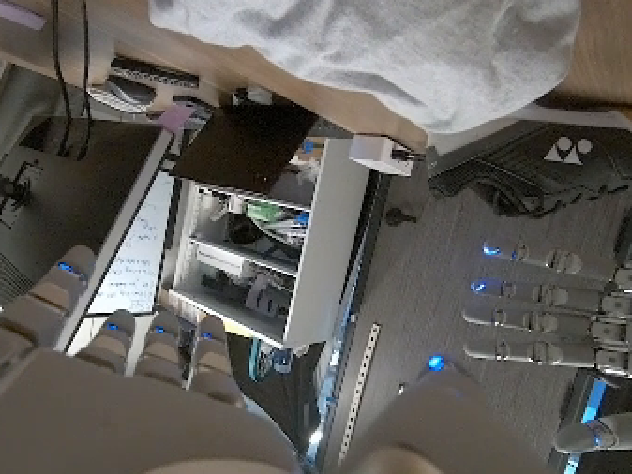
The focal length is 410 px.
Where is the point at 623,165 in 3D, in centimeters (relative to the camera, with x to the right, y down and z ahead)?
(30.1, -6.2, 49.4)

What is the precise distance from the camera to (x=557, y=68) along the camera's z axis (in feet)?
0.986

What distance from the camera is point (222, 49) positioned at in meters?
0.540

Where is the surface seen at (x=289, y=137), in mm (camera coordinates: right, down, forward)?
(-55, -167, 788)

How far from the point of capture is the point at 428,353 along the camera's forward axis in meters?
2.087

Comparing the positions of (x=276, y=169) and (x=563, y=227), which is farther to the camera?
(x=563, y=227)

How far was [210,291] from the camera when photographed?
2528mm

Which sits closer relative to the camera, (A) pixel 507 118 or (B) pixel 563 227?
(A) pixel 507 118

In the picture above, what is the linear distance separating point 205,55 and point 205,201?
6.408ft

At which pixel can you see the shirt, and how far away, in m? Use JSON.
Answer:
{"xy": [377, 14], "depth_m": 0.256}

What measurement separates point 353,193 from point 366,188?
0.377 ft

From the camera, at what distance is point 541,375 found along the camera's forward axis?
6.001ft

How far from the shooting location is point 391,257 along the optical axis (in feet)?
7.310

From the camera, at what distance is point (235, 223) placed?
8.276ft

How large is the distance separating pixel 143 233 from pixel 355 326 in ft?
4.059

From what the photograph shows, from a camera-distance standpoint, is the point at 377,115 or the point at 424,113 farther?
the point at 377,115

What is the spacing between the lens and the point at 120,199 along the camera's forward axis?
58.7 cm

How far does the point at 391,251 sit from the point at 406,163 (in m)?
1.344
